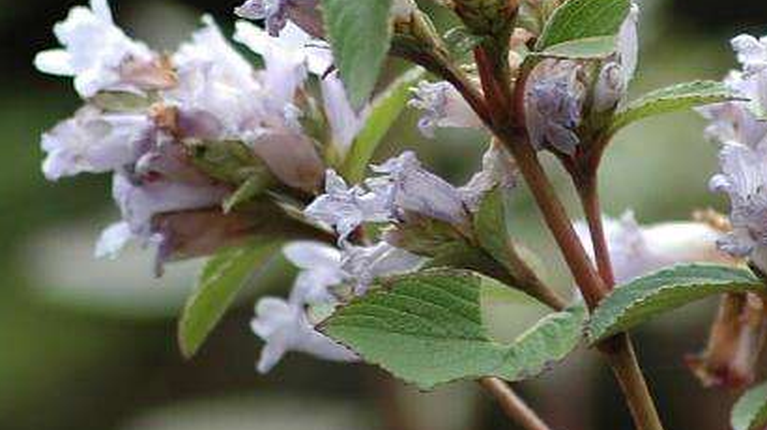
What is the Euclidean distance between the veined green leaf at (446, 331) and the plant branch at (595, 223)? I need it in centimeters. approx. 3.7 cm
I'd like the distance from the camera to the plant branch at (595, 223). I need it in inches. approx. 19.8 in
